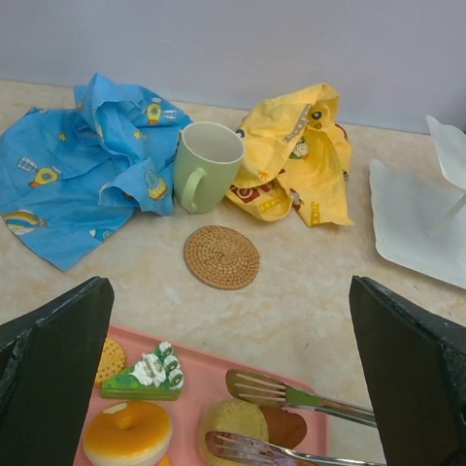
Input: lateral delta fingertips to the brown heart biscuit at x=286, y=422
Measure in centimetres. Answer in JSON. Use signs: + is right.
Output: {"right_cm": 5.6}
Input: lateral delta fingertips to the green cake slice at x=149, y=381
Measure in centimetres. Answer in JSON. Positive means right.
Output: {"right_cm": -7.0}
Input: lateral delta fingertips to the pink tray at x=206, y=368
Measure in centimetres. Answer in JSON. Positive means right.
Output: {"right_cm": -2.3}
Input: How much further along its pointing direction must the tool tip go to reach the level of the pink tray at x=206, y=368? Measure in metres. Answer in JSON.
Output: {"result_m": 0.090}
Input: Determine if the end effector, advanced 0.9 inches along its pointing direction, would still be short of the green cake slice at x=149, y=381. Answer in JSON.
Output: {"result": true}
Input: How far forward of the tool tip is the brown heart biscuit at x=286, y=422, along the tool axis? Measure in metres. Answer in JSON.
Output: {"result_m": 0.040}
